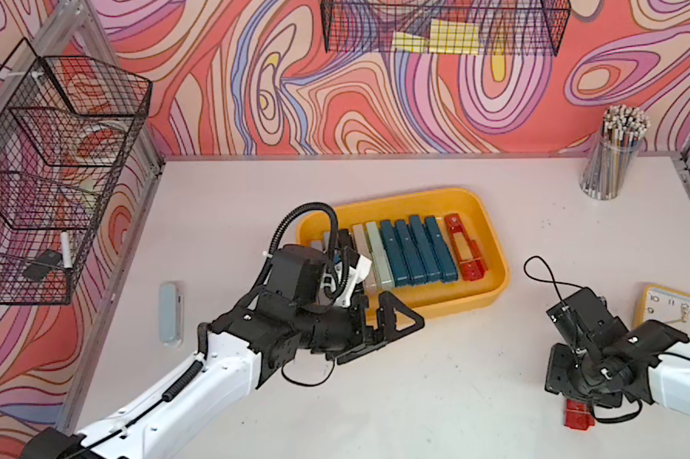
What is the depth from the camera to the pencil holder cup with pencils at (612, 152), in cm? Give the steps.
Opposite edges: (595, 198), (630, 106)
Actual size ≈ 19.9 cm
Size in the image = √((630 − 595)² + (198 − 106)²) = 98 px
Focal length ≈ 560 px
Depth = focal length × actual size / size in the image = 560 × 19.9 / 98 = 113.7 cm
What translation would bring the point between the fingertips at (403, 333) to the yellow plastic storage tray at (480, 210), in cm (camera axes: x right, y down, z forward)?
14.7, -17.5, 25.5
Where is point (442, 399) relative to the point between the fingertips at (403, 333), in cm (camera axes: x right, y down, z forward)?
6.3, 12.4, 9.0
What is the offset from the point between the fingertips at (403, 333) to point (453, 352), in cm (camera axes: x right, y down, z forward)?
8.4, 6.2, 13.9
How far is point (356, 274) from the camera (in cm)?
78.0
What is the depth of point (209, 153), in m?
1.260
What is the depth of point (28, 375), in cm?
85.5
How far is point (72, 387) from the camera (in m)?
0.957
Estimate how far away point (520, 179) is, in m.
1.198
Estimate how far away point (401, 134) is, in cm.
123.6
